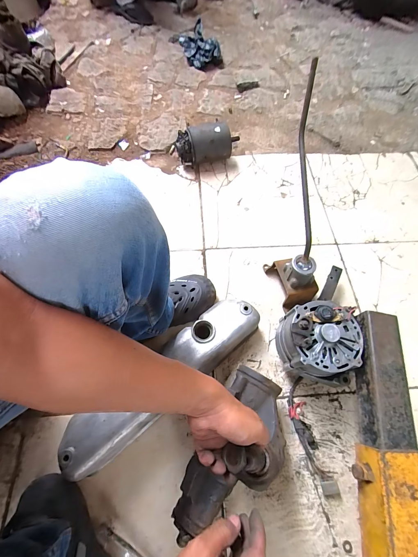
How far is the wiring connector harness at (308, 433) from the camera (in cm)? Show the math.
Opposite edges: (293, 381), (332, 497)
Real size: about 26.0 cm
Size in the image = sqrt((332 - 293)^2 + (497 - 381)^2) = 122 px
Focal length: about 250 px
Distance from the camera = focal length * real size / size in the image = 250 * 26.0 / 122 = 53.3 cm
